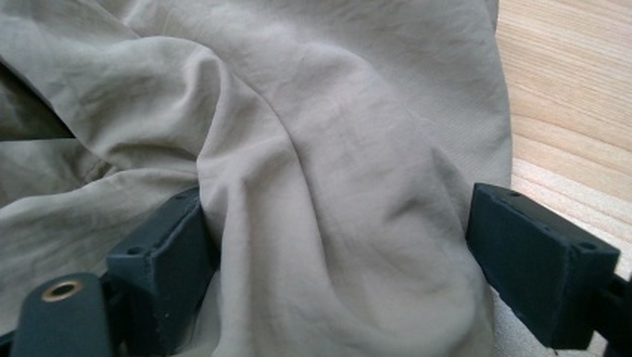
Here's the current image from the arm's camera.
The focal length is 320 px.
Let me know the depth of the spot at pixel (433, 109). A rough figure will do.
Approx. 5 in
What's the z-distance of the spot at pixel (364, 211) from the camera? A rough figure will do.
Approx. 4 in
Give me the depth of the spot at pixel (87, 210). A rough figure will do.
Approx. 4 in
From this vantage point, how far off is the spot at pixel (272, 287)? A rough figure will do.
Approx. 3 in
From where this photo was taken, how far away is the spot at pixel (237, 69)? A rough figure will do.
Approx. 4 in
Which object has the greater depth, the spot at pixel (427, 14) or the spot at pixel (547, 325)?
The spot at pixel (427, 14)
